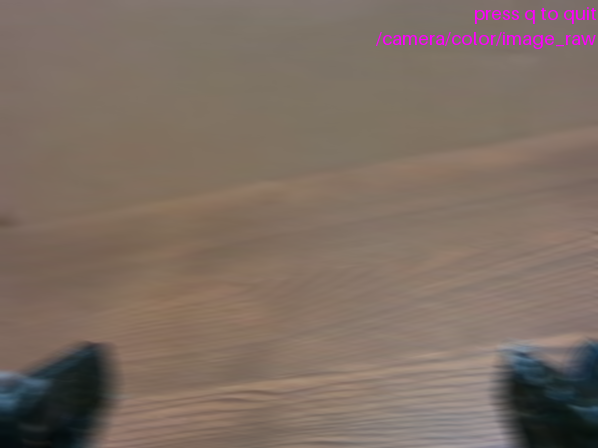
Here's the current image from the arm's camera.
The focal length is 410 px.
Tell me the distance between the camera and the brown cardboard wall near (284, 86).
22.2 in
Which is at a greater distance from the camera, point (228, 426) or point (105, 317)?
Point (105, 317)
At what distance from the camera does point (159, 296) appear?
16.5 in
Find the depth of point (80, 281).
18.7 in
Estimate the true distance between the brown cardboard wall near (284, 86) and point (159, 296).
12.8 in
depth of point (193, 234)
20.5 in
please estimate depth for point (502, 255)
14.5 in
